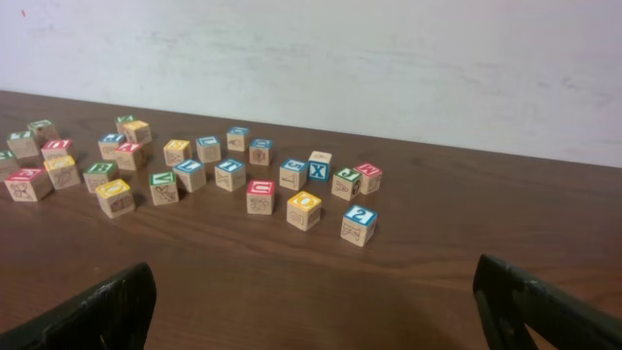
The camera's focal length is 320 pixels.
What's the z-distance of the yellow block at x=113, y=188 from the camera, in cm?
I'd estimate 36.5 centimeters.
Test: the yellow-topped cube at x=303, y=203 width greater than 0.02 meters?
Yes
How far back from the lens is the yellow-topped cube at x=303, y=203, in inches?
About 14.3 inches.
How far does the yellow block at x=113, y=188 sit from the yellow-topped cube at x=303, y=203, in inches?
~8.8 inches
